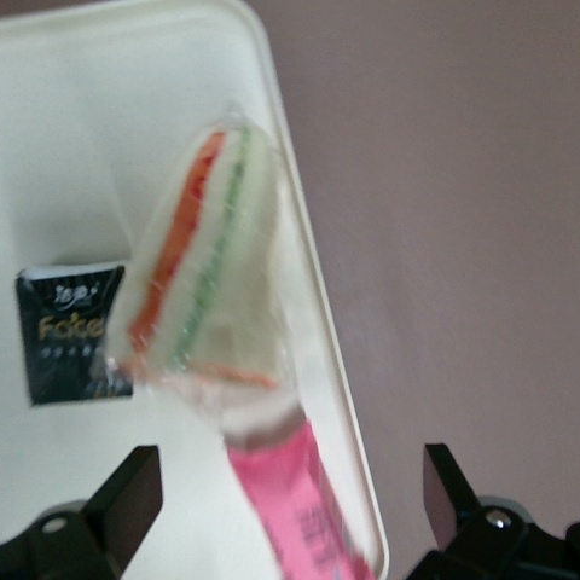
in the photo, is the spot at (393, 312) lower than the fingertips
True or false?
false
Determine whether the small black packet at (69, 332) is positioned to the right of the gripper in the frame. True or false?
false
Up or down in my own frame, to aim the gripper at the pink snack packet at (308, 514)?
down
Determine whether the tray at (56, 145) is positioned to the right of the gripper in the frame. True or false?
false
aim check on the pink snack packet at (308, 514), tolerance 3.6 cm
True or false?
false
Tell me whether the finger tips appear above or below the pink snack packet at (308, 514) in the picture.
above
